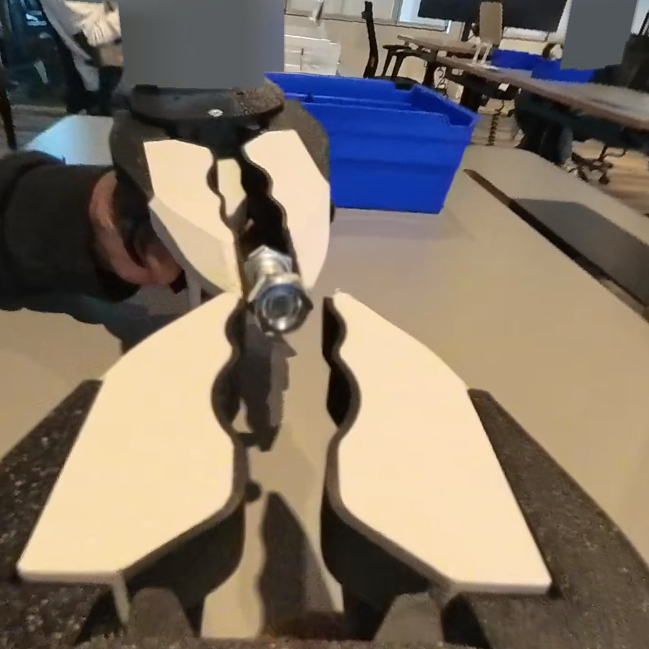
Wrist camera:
1. Give the depth of the nut seen at column 277, row 307 relative to the camera. Report lengths in cm. Tell me briefly.
14.3 cm from the camera.
2. Is pixel column 129, row 458 at a shallower depth than pixel column 487, row 329? Write 1 for yes and 0 for no.
1
3. Is the separation between pixel column 600, row 125 and the camera under 200 cm? Write 1 for yes and 0 for no.
0
4. how far is it pixel column 600, row 125 to the nut seen at column 277, row 307
Report lengths in cm. Tell me briefly.
They're about 282.5 cm apart.
5. camera to pixel column 148, row 118 distance pls
Report lengths in cm. Tell me briefly.
Pixel column 148, row 118 sits about 21.5 cm away.
6. Tell me the distance from the camera to pixel column 7, row 58. Report lengths in cm. Tell me briefly.
Close to 402.1 cm.
7. How far does pixel column 401, row 584 lie from the point of view of this shot, in cm? Tell me briefly.
Somewhere near 6.6 cm.
8. Between pixel column 148, row 118 and pixel column 191, row 113, how far is it, in cm? Tell me briefly.
Roughly 1.9 cm in a straight line.
